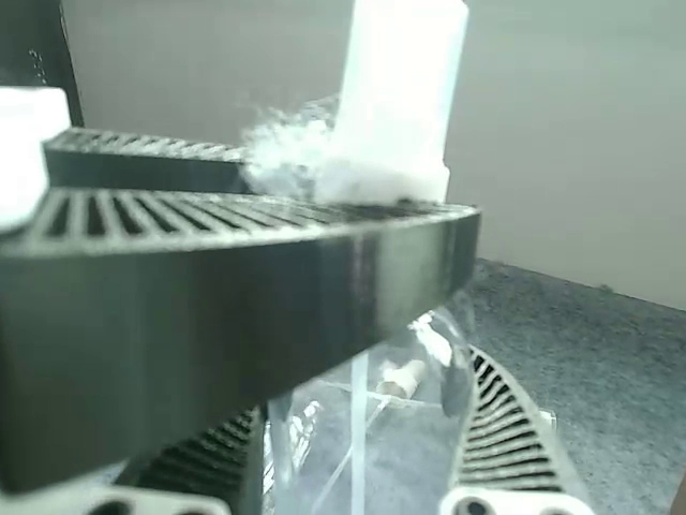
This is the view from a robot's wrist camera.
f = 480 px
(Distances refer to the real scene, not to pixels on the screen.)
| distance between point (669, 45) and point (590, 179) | 11.1 cm. |
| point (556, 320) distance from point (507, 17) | 24.6 cm. |
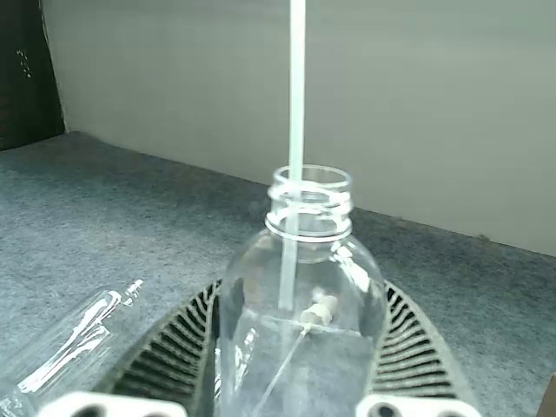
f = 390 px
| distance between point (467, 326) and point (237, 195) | 31.4 cm. |
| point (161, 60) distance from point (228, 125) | 13.8 cm. |
